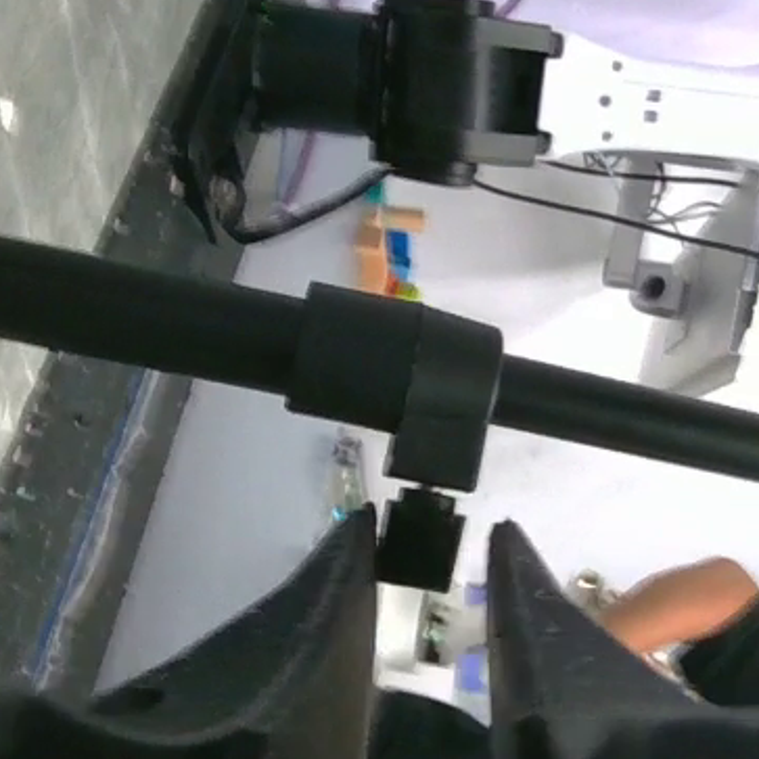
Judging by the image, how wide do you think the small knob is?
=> 1.2 centimetres
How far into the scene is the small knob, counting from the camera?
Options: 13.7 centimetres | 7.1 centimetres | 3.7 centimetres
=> 13.7 centimetres
